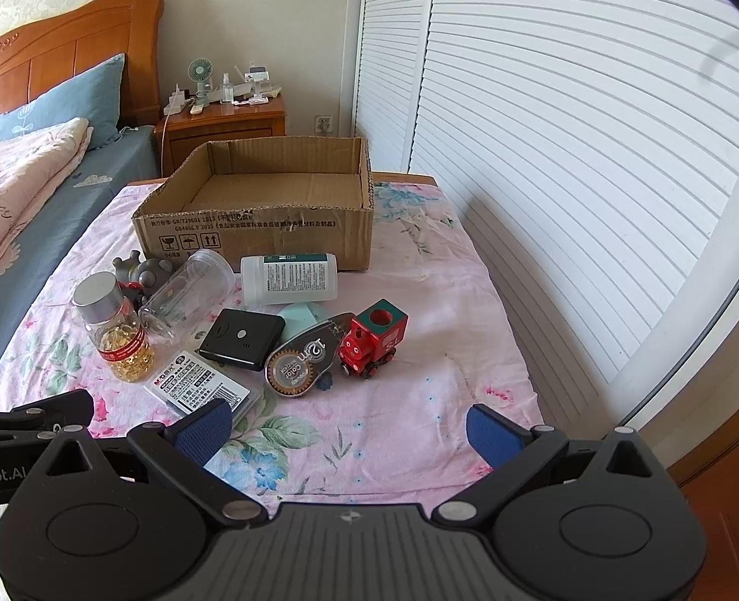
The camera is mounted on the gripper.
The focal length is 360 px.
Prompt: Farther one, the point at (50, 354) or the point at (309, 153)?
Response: point at (309, 153)

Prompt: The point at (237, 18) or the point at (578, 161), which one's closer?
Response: point at (578, 161)

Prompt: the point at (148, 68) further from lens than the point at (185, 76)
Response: No

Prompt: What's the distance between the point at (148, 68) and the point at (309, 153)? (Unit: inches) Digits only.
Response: 43.4

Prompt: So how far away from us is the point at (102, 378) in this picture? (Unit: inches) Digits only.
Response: 10.3

